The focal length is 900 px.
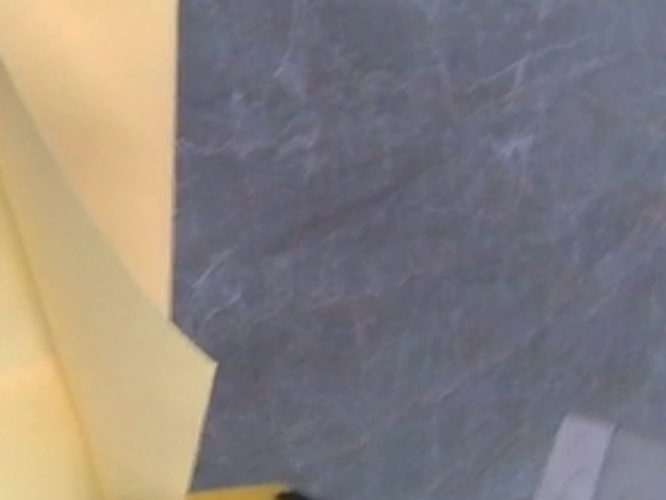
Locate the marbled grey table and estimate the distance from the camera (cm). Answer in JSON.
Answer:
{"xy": [489, 135], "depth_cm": 34.5}

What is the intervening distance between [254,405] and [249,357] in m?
0.016

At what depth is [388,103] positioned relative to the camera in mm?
289

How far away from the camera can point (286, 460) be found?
0.935 feet

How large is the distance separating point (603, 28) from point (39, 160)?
295 mm

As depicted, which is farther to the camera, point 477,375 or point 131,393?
point 477,375

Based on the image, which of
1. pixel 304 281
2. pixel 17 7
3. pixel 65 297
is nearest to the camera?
pixel 17 7

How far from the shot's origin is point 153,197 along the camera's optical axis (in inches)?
8.53

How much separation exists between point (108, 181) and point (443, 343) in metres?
0.181

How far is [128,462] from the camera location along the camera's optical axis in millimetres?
216

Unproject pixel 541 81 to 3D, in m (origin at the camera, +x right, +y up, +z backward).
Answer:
(0.080, 0.067, -0.369)

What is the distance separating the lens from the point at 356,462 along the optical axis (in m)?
0.320

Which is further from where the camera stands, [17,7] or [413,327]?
[413,327]

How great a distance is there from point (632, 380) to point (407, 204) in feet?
0.932

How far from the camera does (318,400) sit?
0.959 feet

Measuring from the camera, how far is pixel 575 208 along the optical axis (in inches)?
16.66

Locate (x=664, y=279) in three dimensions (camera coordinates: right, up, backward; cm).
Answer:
(18.5, -1.6, -54.5)

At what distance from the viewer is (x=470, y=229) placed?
349mm
